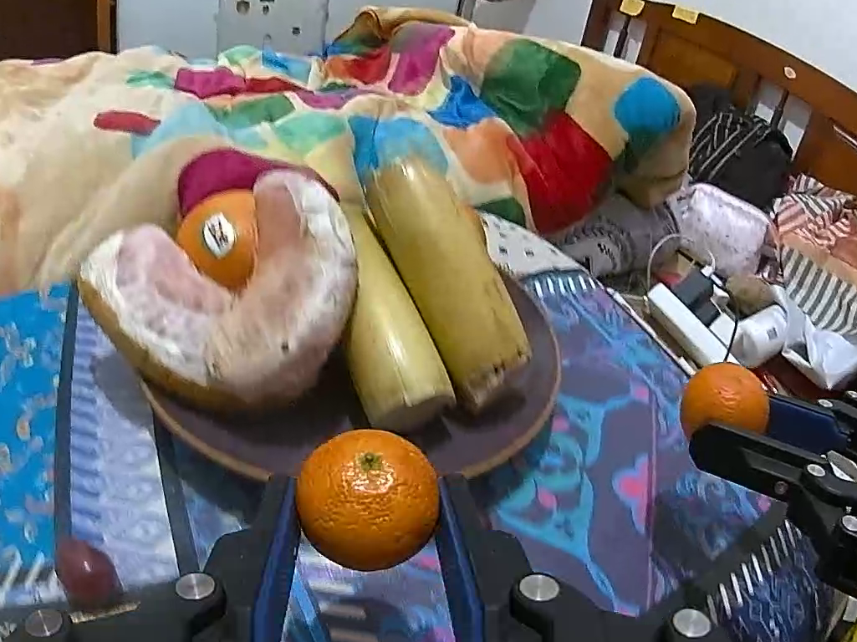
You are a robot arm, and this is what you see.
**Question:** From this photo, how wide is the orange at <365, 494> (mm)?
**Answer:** 31 mm

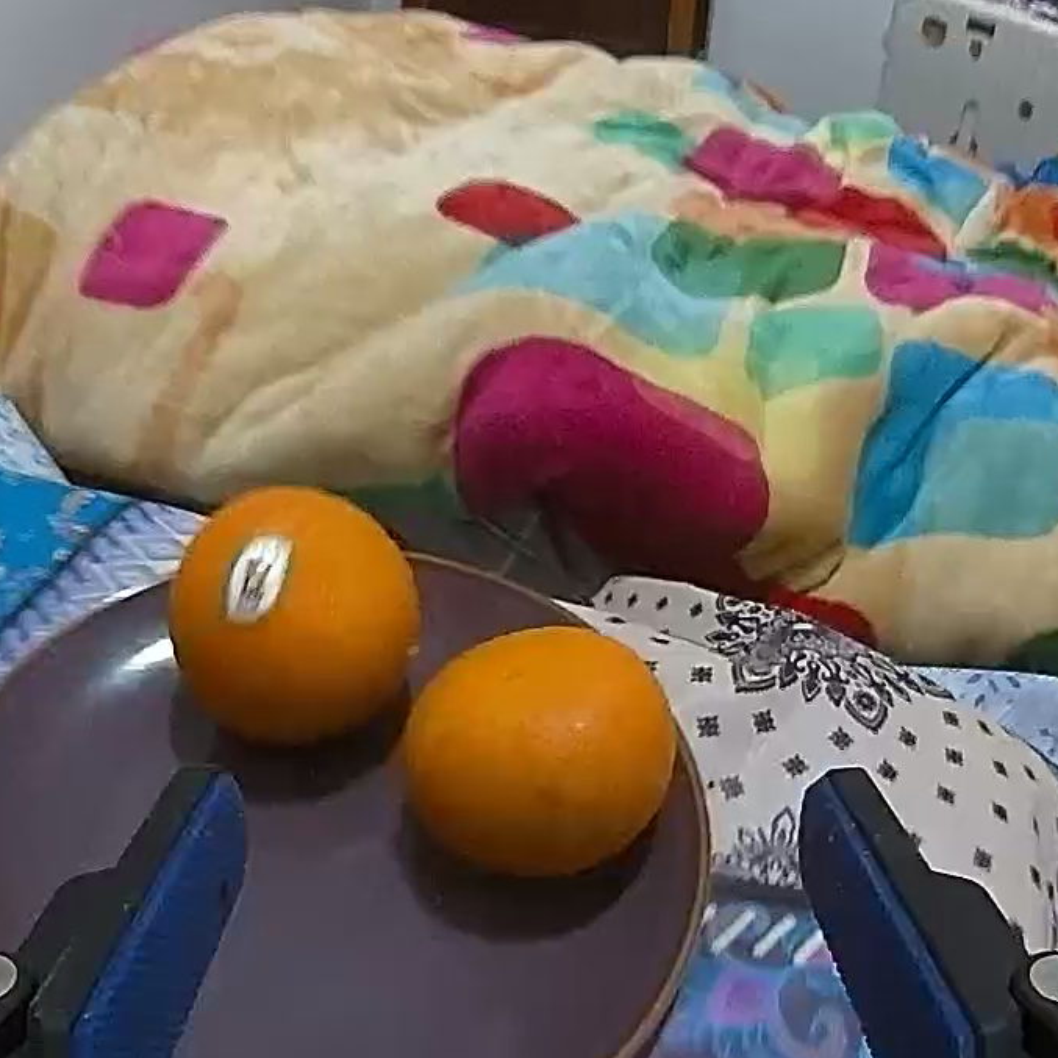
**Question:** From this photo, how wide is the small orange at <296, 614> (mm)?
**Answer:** 66 mm

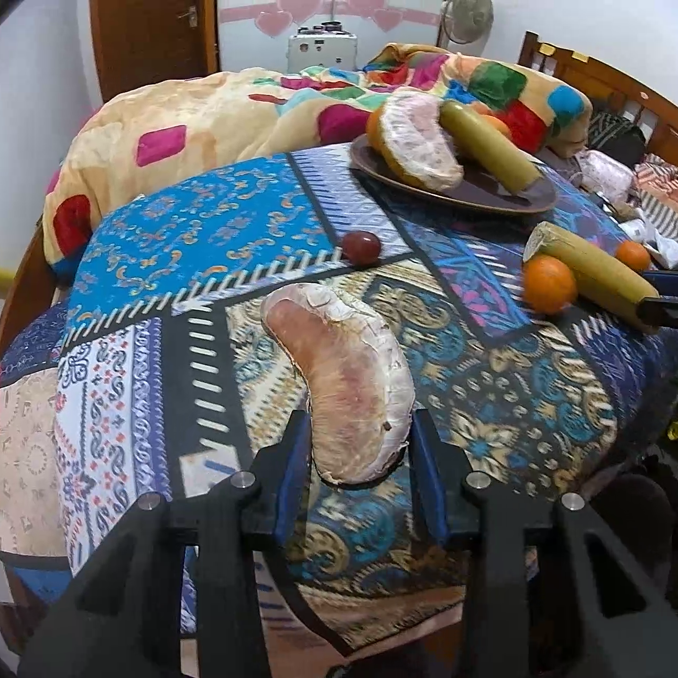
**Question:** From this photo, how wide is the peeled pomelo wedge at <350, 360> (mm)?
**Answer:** 38 mm

